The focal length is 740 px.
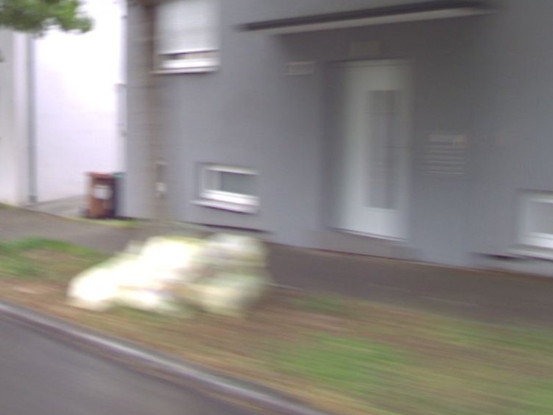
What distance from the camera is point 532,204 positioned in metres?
7.83

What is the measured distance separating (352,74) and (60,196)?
10367mm

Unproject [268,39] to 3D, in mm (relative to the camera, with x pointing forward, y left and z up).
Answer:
(9882, 119, 2167)

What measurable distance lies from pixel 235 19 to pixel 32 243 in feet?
13.7

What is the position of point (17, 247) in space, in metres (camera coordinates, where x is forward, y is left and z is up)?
(9.75, 3.54, -0.56)

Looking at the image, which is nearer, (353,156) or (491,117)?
(491,117)

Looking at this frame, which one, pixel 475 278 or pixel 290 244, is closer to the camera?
pixel 475 278

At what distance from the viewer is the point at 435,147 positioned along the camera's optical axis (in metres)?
8.39

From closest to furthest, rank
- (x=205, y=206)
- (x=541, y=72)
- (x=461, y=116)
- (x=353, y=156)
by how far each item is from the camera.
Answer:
(x=541, y=72), (x=461, y=116), (x=353, y=156), (x=205, y=206)

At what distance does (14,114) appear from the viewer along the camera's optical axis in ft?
54.7

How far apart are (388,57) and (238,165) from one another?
2.74 m

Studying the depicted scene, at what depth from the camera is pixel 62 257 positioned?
919cm

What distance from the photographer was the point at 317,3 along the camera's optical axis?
926cm

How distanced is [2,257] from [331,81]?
15.2 feet

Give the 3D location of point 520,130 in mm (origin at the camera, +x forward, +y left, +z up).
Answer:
(7798, -2285, 749)

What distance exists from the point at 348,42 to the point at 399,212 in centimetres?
200

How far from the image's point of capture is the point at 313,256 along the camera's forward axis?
8.99m

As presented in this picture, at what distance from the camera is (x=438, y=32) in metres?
8.19

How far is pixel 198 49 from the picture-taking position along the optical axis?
37.0 feet

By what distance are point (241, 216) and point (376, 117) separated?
97.1 inches

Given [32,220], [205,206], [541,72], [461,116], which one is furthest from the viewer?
[32,220]

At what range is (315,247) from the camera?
961cm
